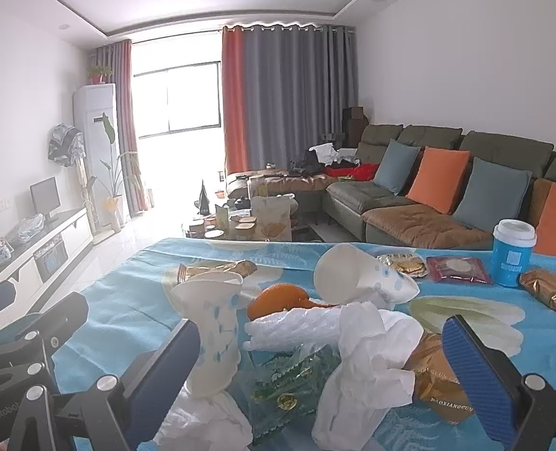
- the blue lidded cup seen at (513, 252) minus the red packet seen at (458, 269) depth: -2.4 in
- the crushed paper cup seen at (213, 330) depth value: 7.2 in
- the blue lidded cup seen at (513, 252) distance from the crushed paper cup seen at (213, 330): 12.9 in
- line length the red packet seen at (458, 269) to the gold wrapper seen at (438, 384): 8.7 in
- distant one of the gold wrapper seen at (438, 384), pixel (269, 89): pixel (269, 89)
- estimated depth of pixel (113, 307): 12.4 in
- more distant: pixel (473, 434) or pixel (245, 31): pixel (245, 31)
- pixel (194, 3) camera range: 93.4 in
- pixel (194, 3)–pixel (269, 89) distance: 56.9 in
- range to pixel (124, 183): 128.0 in
